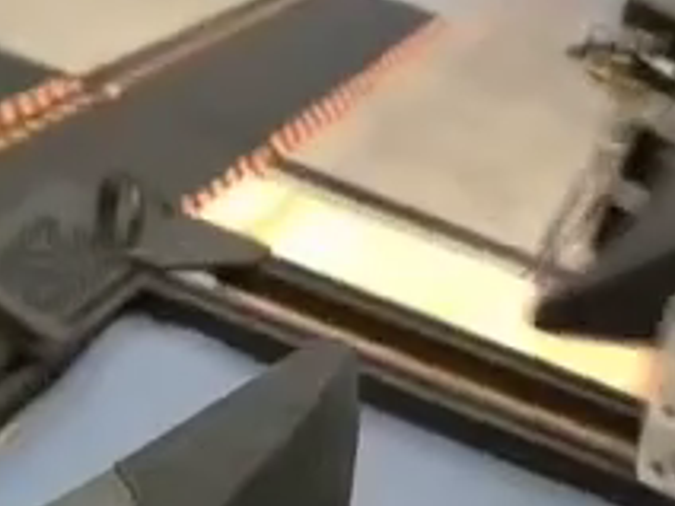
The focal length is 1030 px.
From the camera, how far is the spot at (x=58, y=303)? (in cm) 53.1 cm or so.
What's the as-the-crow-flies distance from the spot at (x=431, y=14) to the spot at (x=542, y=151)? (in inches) Just about 41.9 in.
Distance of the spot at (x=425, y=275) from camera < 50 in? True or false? True.
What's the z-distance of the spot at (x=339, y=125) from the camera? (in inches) About 111.9 in from the camera.
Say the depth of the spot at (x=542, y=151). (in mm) It's roughly 2976 mm from the lens.
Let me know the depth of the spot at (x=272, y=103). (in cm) Depth: 287.6 cm.
